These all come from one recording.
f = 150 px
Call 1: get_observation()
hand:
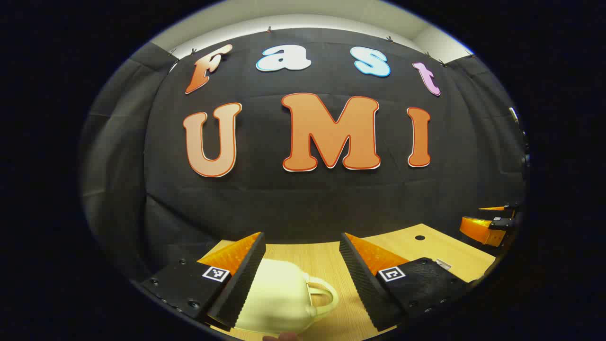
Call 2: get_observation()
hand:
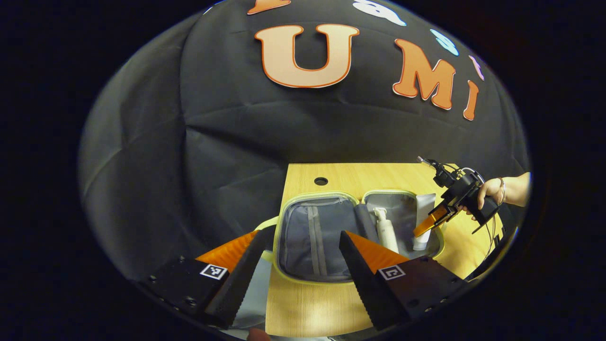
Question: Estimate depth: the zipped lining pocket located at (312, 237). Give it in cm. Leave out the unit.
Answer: 36.6

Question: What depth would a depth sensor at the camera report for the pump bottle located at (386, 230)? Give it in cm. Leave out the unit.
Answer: 35.9

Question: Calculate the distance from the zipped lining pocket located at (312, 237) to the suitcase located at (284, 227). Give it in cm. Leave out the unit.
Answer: 7.9

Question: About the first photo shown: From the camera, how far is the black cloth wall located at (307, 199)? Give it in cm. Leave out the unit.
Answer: 61.9

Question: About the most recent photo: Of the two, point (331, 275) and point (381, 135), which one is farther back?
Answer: point (381, 135)

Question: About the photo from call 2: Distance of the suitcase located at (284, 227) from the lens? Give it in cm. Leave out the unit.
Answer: 37.7

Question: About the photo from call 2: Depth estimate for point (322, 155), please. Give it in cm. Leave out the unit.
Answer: 69.5

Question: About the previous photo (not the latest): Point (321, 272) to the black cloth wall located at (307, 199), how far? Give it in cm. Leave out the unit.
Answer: 35.7

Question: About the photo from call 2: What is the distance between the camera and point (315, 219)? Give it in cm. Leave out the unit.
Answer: 41.8

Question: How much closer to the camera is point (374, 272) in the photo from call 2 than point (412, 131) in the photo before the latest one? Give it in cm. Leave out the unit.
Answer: 51.8

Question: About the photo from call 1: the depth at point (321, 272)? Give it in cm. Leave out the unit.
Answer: 47.6

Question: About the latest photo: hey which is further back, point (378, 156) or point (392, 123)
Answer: point (378, 156)

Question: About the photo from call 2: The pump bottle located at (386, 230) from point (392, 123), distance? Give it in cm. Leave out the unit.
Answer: 47.3

